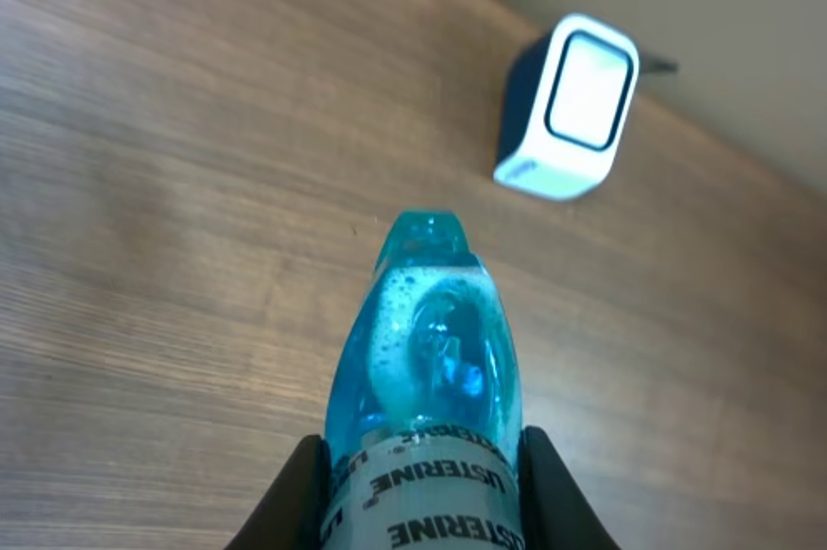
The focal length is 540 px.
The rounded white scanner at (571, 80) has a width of ten centimetres.
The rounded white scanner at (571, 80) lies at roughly forty-two centimetres from the camera.
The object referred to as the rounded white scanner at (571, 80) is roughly fourteen centimetres long.
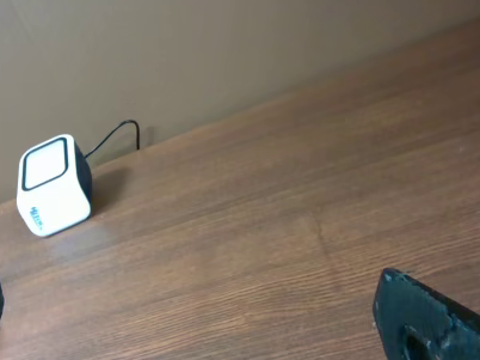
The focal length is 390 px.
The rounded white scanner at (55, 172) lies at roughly fifty-two centimetres from the camera.
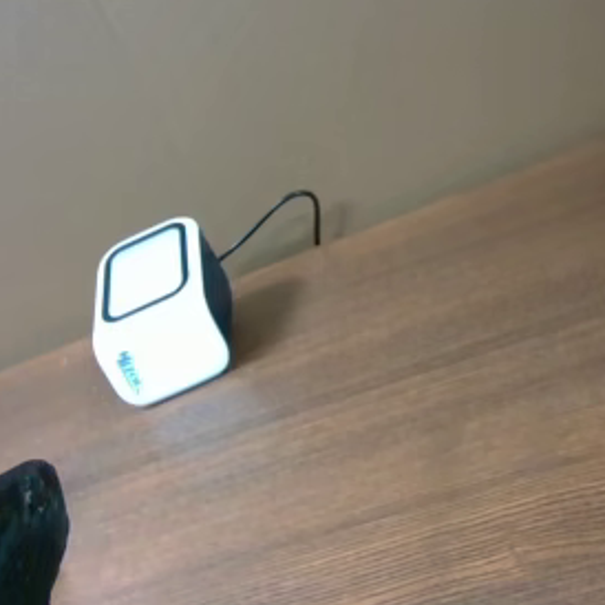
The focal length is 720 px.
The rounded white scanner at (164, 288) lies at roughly fifty-two centimetres from the camera.
